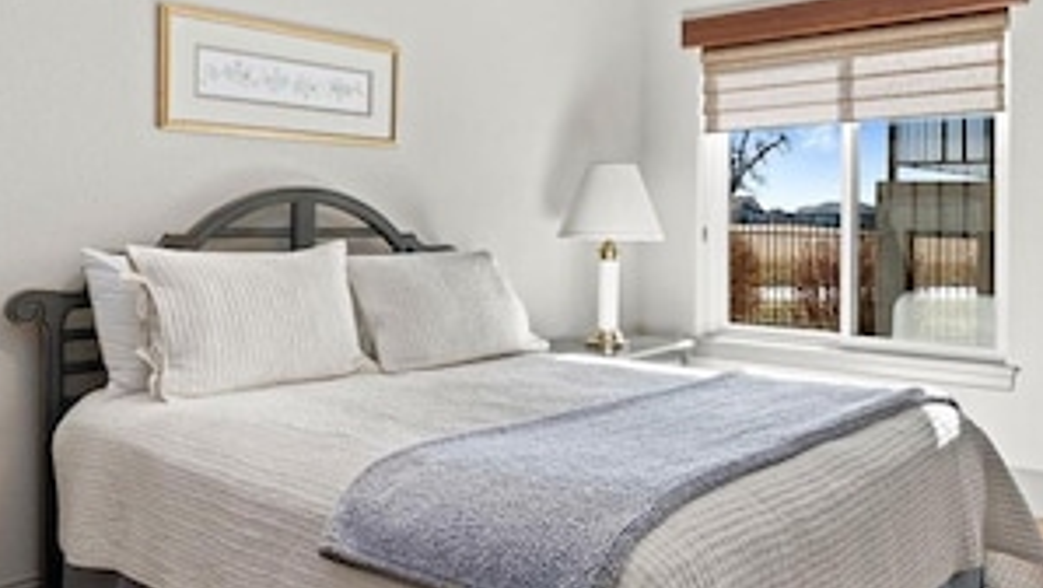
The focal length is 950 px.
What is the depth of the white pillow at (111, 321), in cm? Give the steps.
Edges: (105, 252), (137, 394)
True size ≈ 40.3 cm
Size in the image = sqrt((137 - 105)^2 + (394 - 252)^2) = 146 px
Distance = focal length * true size / size in the image = 950 * 40.3 / 146 = 262.2 cm
